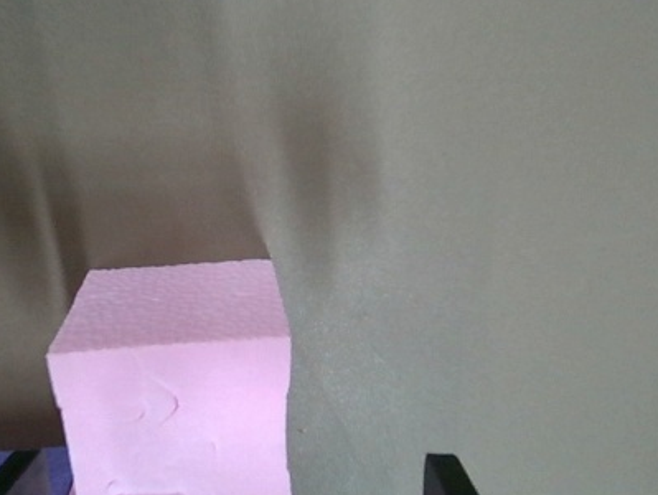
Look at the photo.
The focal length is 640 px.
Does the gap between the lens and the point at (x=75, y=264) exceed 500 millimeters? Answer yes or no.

no

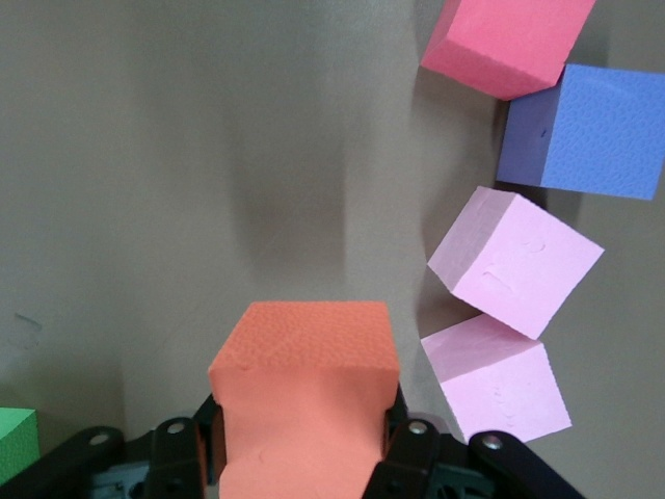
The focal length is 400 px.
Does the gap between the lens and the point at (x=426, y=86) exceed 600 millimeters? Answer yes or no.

no

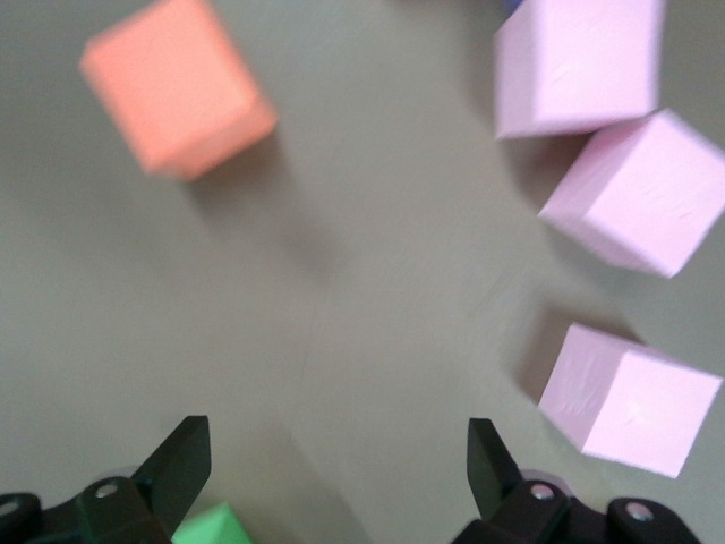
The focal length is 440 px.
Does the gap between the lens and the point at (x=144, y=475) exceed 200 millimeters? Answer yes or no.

no

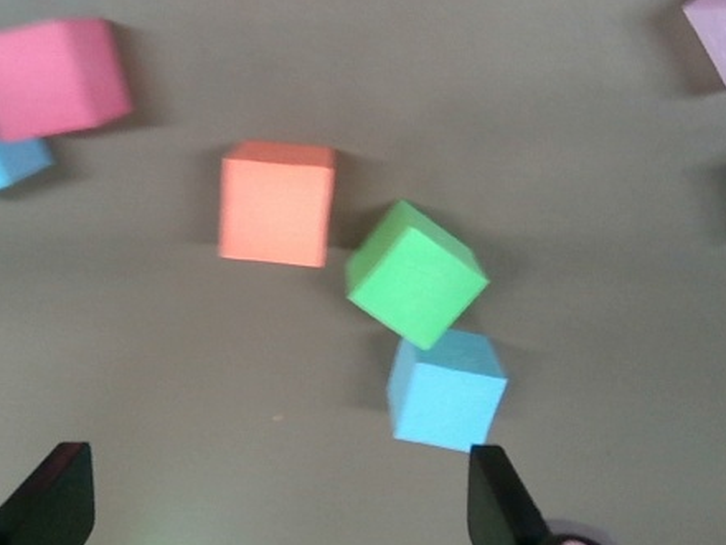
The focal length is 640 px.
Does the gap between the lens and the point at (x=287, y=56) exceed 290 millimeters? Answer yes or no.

yes

